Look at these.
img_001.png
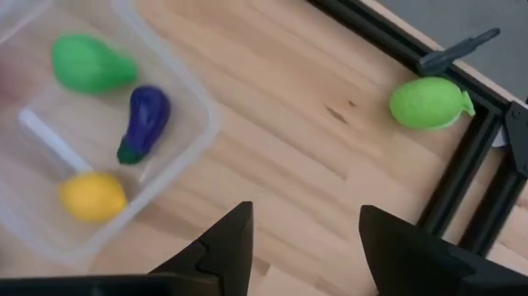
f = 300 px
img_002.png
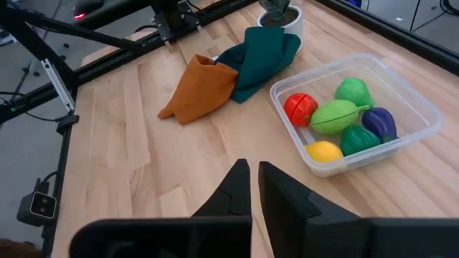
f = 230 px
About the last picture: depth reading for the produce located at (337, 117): 13.3 in
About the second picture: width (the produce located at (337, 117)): 1.8 in
